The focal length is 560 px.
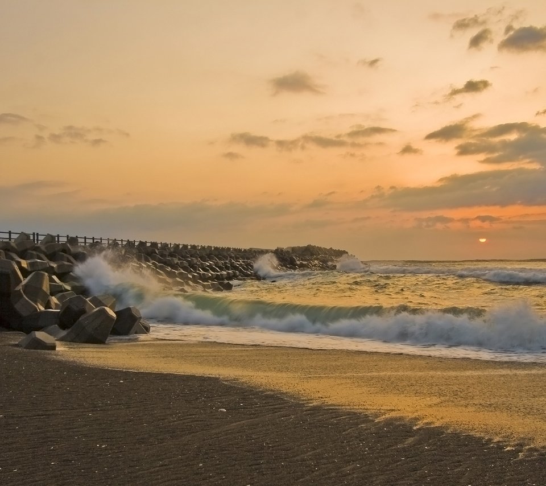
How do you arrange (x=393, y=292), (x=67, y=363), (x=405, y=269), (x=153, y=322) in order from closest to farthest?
(x=67, y=363) < (x=153, y=322) < (x=393, y=292) < (x=405, y=269)

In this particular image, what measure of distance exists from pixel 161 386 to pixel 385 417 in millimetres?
2359

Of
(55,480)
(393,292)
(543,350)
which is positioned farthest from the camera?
(393,292)

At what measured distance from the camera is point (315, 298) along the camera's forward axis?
20.9 metres

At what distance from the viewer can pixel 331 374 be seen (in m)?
7.45

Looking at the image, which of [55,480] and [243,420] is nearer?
[55,480]

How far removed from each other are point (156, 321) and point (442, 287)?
15.5 m

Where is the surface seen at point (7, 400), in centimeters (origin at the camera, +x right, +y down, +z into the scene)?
(-239, 142, 506)

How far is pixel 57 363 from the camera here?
7281 mm

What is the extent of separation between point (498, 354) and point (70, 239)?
86.2ft

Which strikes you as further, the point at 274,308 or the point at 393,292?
the point at 393,292

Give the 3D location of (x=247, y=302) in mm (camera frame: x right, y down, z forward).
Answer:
(-783, 1799, 17031)

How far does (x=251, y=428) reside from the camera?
4.37 meters

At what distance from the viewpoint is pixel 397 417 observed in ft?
16.0

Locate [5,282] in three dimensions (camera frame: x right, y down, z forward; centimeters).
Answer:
(-554, 82, 1166)

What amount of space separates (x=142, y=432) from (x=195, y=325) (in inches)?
440

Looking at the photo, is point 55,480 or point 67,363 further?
point 67,363

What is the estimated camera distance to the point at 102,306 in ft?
38.0

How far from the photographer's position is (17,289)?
11.8m

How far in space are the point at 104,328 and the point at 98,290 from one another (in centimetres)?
1039

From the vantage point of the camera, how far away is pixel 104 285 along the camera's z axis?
20656 mm

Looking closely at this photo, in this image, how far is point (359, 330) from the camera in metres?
13.2

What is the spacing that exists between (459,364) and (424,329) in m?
3.59
